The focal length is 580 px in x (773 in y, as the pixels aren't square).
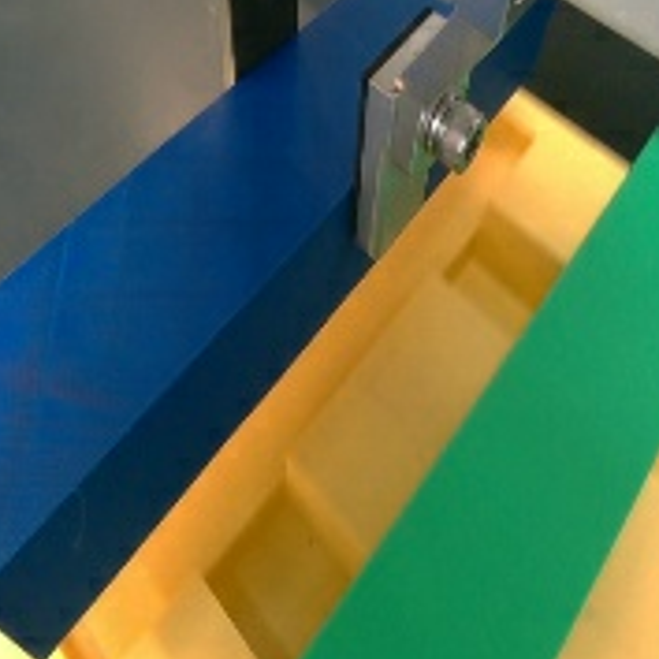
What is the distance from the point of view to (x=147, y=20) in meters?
0.329

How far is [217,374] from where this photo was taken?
122 millimetres

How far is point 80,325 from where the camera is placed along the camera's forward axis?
11.4 cm

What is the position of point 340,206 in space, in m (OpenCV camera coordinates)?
(0.002, -0.022, 0.135)

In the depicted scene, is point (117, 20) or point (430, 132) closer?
point (430, 132)

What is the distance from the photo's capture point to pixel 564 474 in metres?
0.139

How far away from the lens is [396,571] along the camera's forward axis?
0.422 ft

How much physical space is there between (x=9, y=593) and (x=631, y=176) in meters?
0.183

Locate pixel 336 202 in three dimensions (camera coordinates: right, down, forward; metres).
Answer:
(0.002, -0.022, 0.133)

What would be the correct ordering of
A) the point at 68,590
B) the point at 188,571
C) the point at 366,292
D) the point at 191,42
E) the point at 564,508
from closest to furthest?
the point at 68,590 < the point at 564,508 < the point at 188,571 < the point at 366,292 < the point at 191,42

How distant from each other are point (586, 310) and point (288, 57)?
0.310 feet

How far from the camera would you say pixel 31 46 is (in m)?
0.315

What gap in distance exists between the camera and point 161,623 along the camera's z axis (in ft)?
0.478

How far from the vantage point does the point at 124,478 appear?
0.110 meters

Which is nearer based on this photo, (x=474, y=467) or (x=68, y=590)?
(x=68, y=590)

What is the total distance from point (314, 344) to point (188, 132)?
0.230 ft

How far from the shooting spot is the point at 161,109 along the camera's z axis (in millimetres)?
298

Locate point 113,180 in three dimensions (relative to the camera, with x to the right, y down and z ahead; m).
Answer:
(-0.106, -0.055, 0.276)

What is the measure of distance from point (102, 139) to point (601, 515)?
10.04 inches

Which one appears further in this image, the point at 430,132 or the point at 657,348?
the point at 657,348

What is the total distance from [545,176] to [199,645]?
0.167 m

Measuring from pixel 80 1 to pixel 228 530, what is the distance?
285 mm

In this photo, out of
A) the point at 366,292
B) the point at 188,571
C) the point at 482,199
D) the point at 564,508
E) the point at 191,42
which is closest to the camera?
the point at 564,508
